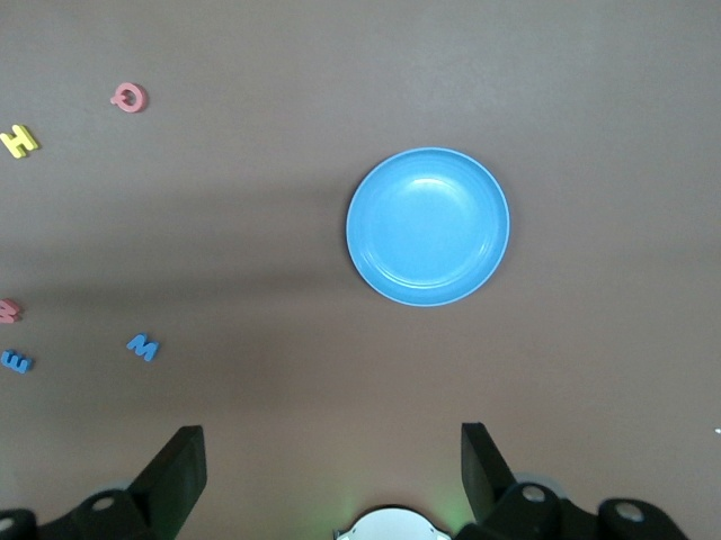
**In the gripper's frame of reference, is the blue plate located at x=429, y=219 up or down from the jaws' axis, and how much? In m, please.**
up: 0.080m

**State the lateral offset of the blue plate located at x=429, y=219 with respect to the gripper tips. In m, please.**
right: 0.098m

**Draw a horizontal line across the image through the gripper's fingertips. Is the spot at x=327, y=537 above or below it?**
below

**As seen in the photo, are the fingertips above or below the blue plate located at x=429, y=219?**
below

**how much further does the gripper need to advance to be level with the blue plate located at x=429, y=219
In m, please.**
0.391m

